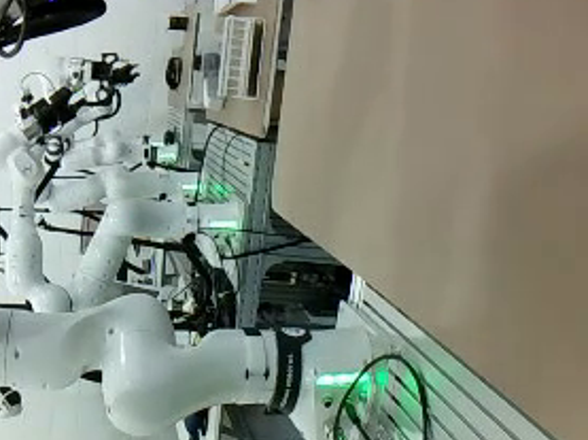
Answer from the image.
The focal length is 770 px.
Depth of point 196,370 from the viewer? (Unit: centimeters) Roughly 103.2 centimeters.
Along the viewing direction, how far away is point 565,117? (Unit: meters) Roughly 0.491 meters.
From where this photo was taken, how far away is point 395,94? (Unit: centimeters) Roughly 78.7 centimeters.
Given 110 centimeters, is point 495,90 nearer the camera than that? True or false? True.
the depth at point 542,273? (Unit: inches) Roughly 19.7 inches.
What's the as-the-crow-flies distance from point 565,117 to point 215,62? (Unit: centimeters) Roughly 244.4 centimeters.
